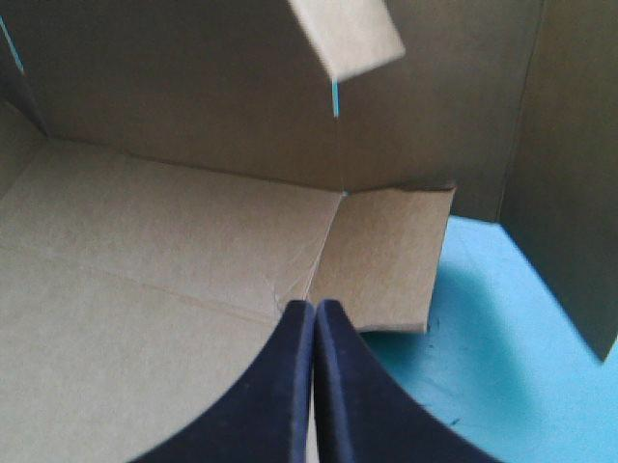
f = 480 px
Along the viewing direction, how far away is point <395, 441>? -> Estimated at 6.4 cm.
What is the direct line distance between point <479, 379> and point <519, 385>? -> About 2.1 cm.
What is the distance between the camera and point <153, 375>? -> Depth: 29.8 cm.
Work out how far point <479, 379> is from the camera's viewpoint. -> That's 27.9 cm.
